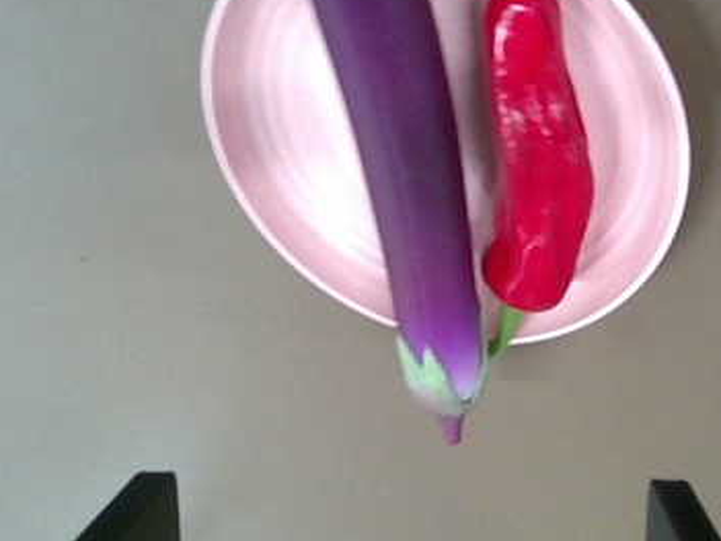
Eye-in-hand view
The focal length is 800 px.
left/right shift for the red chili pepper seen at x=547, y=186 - 1.6 in right
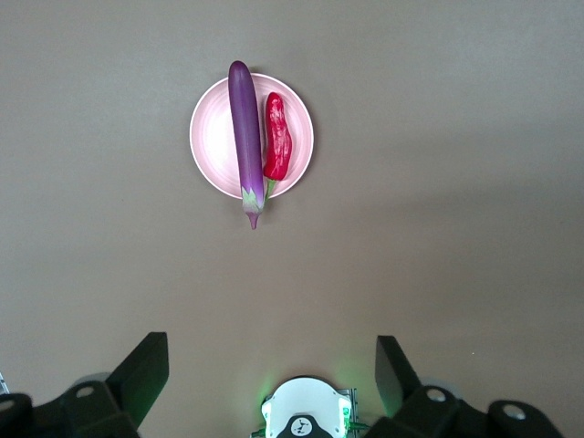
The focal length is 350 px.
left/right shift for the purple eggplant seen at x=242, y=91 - 2.6 in left
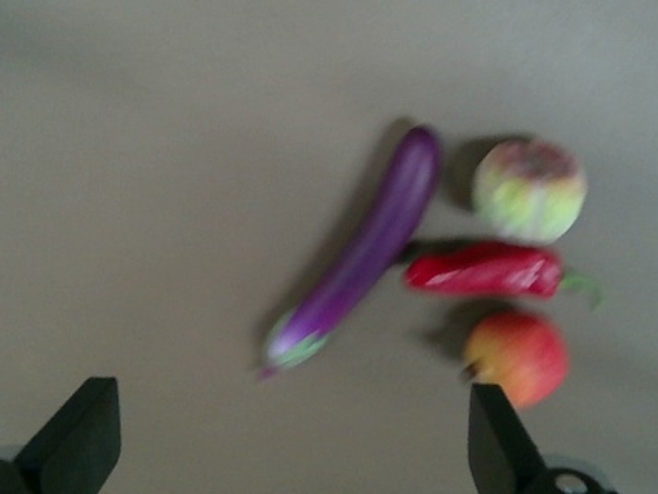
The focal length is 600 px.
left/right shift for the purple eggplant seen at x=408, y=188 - 2.5 in right
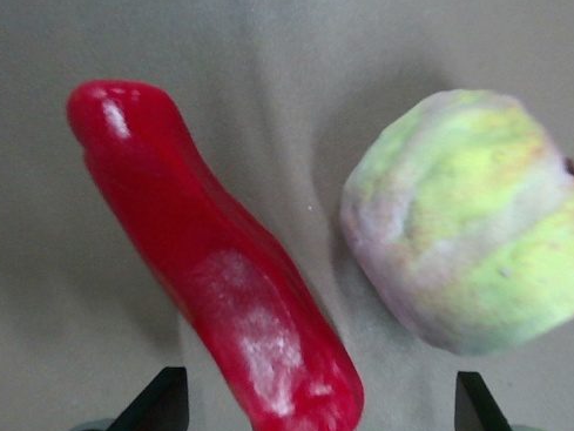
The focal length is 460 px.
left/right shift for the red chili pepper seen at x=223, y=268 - 0.9 in left
